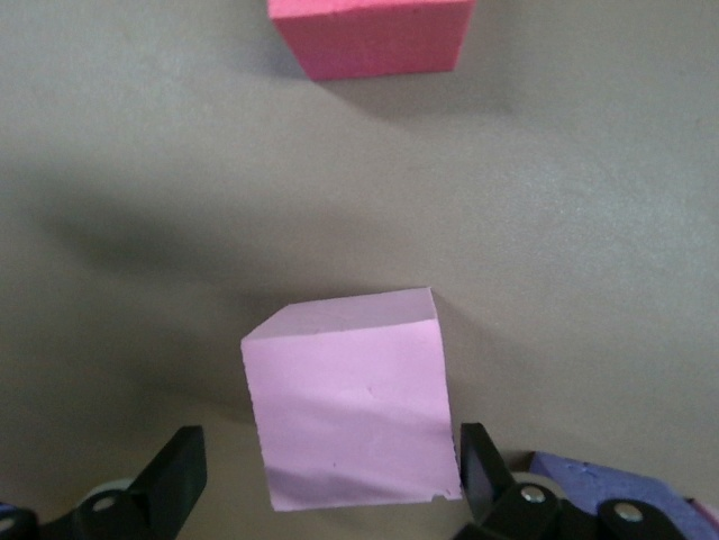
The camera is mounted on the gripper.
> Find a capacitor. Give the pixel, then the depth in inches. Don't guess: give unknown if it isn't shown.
unknown
> With depth held fixed, what translation aligns the gripper with the pink block near (348, 411)? Don't guess: give unknown if it isn't shown.
0.3 inches right; 0.8 inches up.
